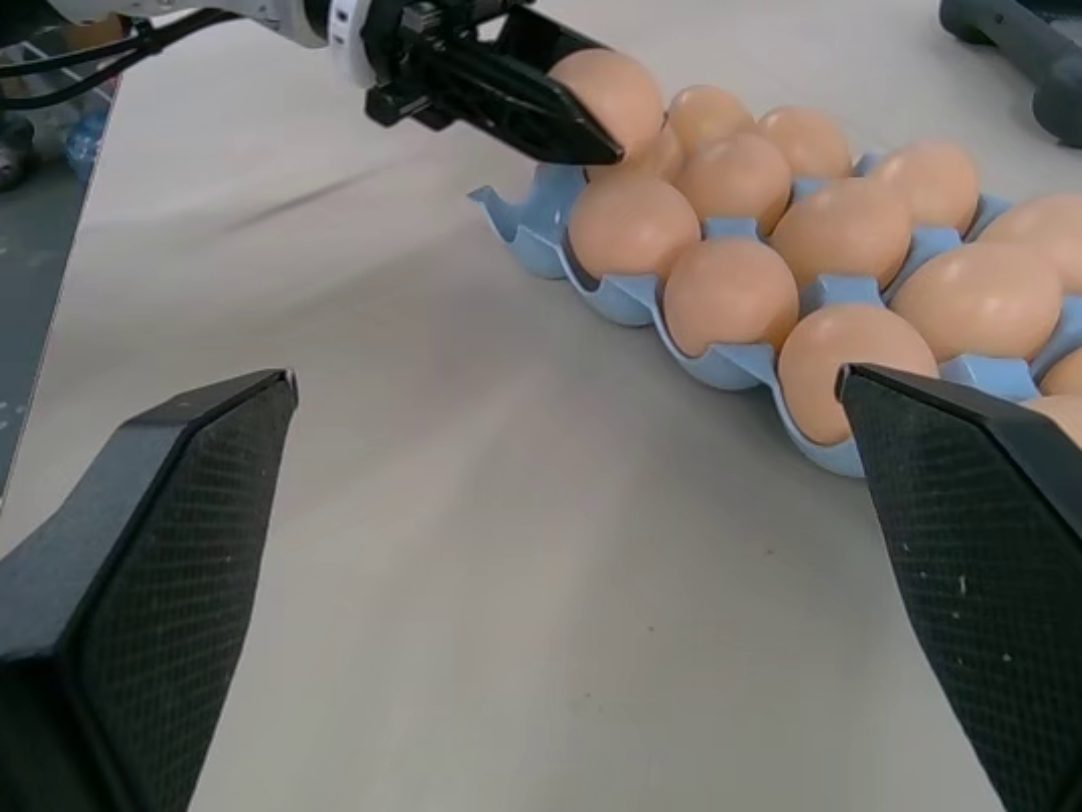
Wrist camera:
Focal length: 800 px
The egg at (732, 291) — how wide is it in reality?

4.0cm

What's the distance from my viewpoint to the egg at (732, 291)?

24.4cm

